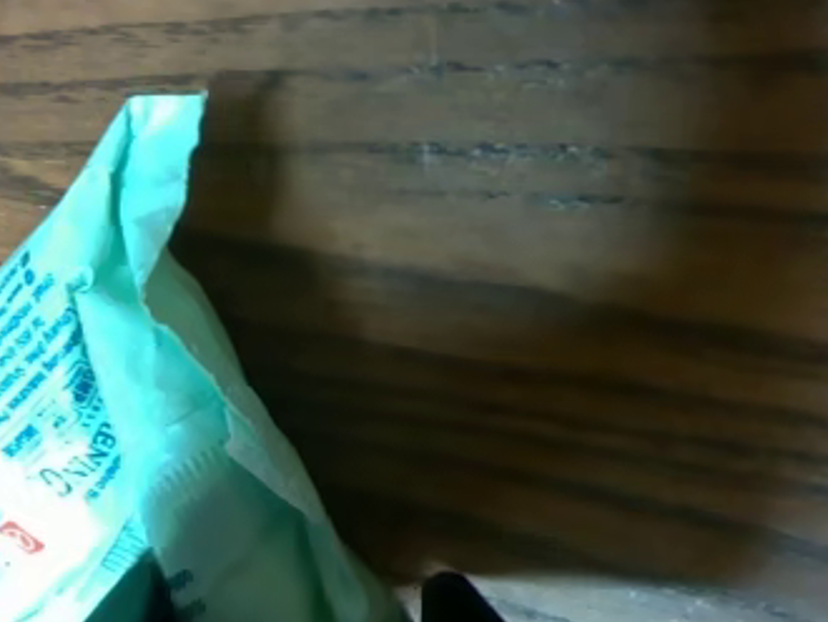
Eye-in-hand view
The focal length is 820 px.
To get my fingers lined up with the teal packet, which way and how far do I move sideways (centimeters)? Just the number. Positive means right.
-2.6
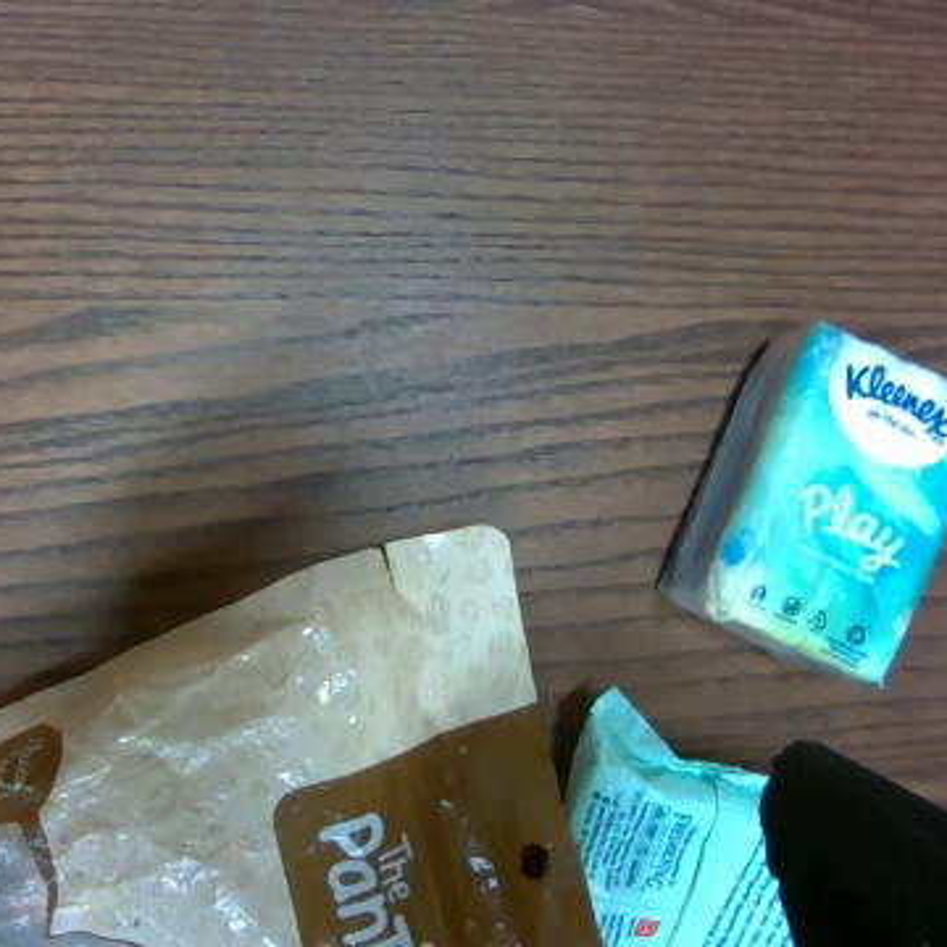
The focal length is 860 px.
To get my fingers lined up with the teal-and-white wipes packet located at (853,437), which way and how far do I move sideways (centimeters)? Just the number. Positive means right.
+11.4
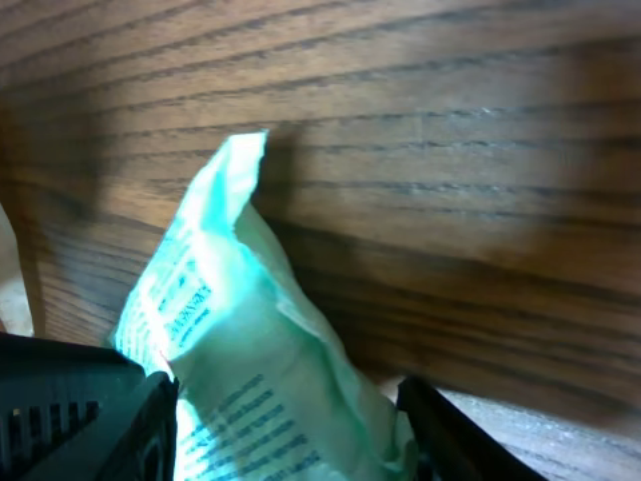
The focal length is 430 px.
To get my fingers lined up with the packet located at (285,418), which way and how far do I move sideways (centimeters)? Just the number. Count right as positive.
-0.2
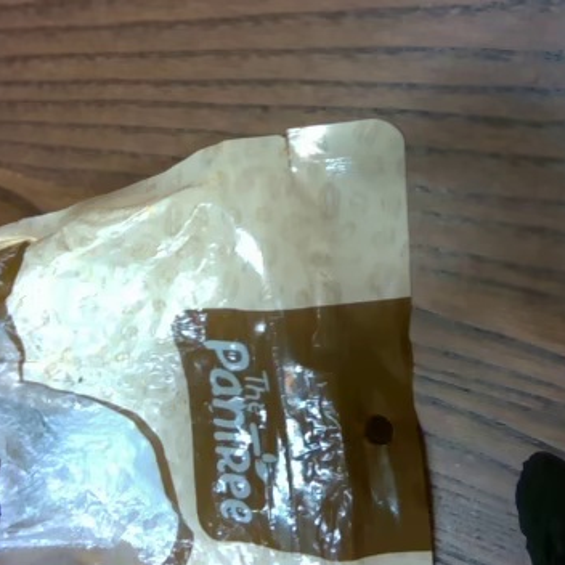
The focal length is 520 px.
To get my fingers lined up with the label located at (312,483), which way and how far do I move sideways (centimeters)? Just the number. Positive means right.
+1.1
